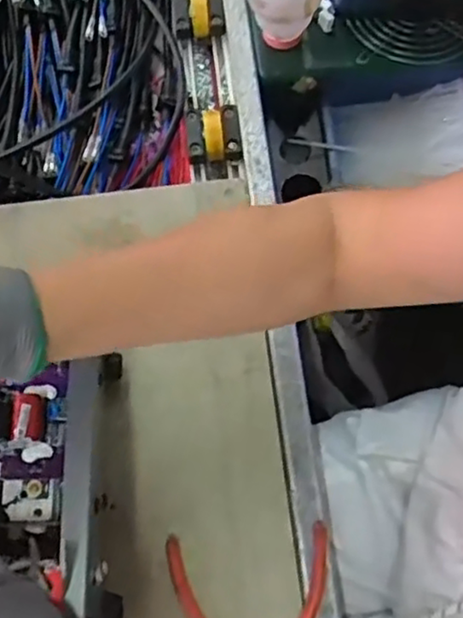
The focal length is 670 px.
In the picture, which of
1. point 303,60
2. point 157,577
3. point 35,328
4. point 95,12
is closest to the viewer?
point 35,328

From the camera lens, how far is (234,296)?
0.37 meters

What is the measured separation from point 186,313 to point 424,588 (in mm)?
306

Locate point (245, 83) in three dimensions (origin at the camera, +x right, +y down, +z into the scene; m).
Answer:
(0.014, -0.212, 0.608)

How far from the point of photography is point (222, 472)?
524mm

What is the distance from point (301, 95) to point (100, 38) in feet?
0.73

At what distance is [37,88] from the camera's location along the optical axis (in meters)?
0.66

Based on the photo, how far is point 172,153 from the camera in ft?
2.13

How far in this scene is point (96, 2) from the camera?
0.67 meters

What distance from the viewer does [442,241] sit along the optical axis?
340 millimetres

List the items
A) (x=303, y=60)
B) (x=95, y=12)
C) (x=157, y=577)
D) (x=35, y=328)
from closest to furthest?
1. (x=35, y=328)
2. (x=157, y=577)
3. (x=303, y=60)
4. (x=95, y=12)

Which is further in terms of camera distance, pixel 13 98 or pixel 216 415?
pixel 13 98

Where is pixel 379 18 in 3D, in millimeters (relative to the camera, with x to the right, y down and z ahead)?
(141, -275, 608)

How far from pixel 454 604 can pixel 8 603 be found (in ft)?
1.04

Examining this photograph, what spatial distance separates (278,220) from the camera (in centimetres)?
37.8

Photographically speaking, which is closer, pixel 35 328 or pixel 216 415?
pixel 35 328

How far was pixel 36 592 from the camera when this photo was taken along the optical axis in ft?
1.16

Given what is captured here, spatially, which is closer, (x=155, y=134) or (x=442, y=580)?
(x=442, y=580)

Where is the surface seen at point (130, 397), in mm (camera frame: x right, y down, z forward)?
(-79, 67, 527)

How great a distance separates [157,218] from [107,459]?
7.92 inches

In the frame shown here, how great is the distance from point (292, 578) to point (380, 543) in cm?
13.1

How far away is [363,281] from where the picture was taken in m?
0.38
